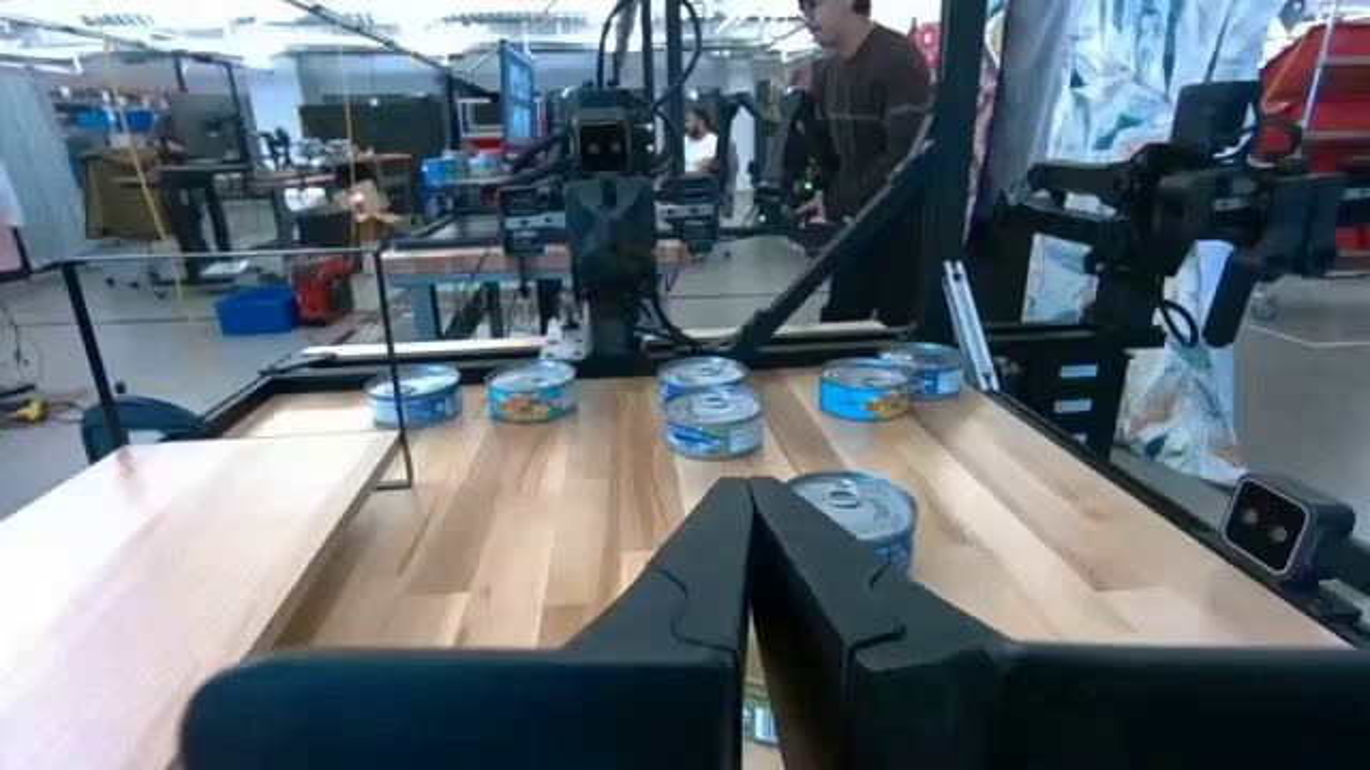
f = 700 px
[request] Looking at this image, is the silver-lidded tin at (711, 416) too wide for a gripper whose fingers open to 200 mm? (yes/no)
[reply] no
[request] Is the blue albacore tuna tin at (529, 388) slimmer than 50 mm? (yes/no)
[reply] no
[request] Going from the silver-lidded tin at (711, 416) to the blue albacore tuna tin at (529, 388), what are the camera-frame left/right, up/down and forward/back distances?
[reply] left 166 mm, then up 23 mm, then forward 76 mm
